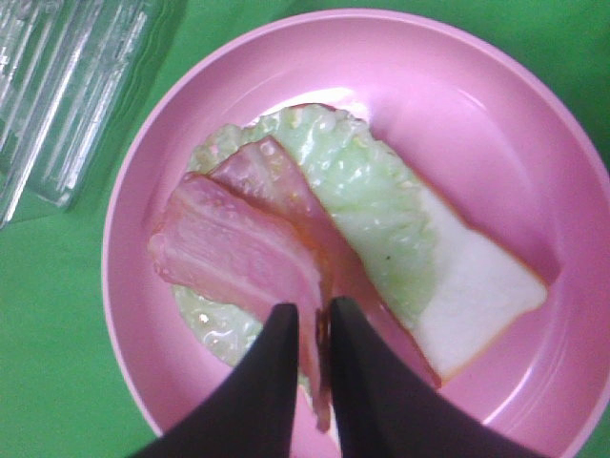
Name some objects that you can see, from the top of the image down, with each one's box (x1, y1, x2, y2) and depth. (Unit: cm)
1. clear plastic container: [0, 0, 160, 229], 25.1 cm
2. pink plate: [103, 10, 610, 456], 19.7 cm

